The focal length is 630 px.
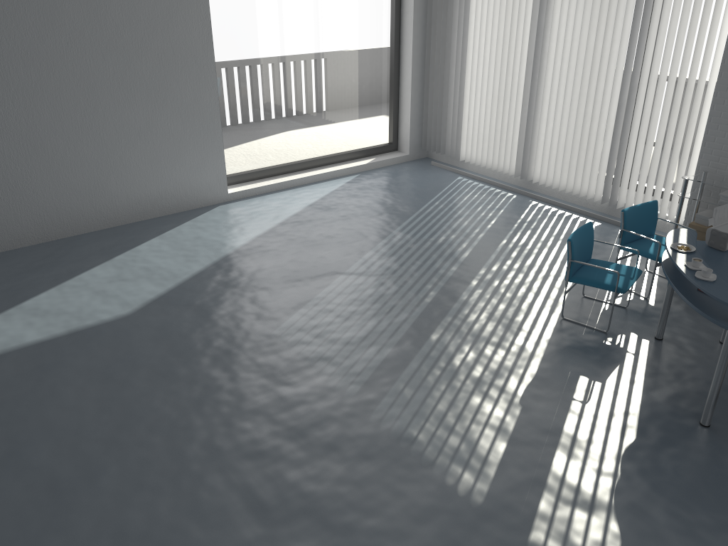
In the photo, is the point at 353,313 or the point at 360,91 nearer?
the point at 353,313

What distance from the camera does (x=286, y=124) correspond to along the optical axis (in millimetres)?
8439

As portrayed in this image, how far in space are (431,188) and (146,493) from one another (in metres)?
5.82

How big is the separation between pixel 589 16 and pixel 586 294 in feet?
10.9

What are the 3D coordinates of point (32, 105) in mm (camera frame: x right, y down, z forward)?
(-3284, -1658, 6243)

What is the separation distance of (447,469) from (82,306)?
355cm

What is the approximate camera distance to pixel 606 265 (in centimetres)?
527

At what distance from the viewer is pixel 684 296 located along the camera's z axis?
4.02 metres

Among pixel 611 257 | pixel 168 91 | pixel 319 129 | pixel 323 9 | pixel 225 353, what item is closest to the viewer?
pixel 225 353

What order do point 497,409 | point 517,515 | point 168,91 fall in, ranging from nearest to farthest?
1. point 517,515
2. point 497,409
3. point 168,91

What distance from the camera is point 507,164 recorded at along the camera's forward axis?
8393 mm

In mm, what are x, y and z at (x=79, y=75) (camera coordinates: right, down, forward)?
(-2892, -2011, 6404)

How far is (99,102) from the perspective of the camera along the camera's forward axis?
661 cm

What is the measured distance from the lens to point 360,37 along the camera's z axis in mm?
8664

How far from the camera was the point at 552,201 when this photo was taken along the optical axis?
7.81 meters

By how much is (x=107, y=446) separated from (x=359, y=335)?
6.62 ft

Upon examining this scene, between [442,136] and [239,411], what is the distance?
240 inches

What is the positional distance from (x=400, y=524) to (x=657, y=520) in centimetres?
137

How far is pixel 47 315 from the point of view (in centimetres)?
535

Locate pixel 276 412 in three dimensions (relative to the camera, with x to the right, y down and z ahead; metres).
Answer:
(-0.58, 0.92, 4.17)

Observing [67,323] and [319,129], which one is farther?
[319,129]

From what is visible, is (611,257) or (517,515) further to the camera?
(611,257)

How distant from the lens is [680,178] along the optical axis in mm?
6594
